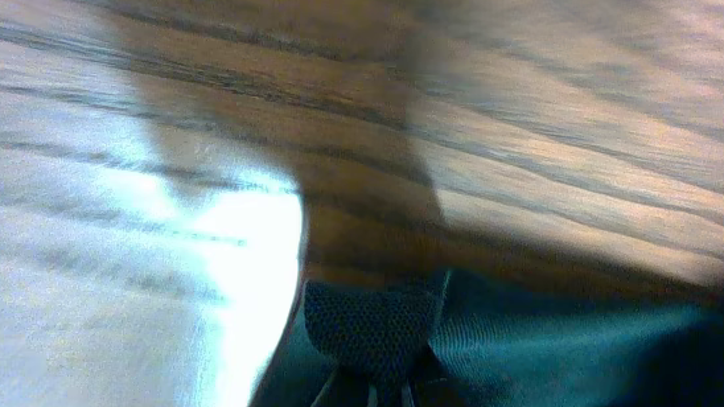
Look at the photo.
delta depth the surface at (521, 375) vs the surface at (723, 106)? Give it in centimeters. 3.0
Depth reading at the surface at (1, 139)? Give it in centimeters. 8.0
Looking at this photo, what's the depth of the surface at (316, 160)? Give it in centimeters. 9.2
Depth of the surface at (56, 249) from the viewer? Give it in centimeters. 9.4
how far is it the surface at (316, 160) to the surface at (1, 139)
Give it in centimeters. 5.6
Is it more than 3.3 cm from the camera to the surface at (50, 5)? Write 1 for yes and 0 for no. 1
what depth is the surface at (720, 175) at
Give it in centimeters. 11.4
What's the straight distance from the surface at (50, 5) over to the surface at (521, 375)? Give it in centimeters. 14.4
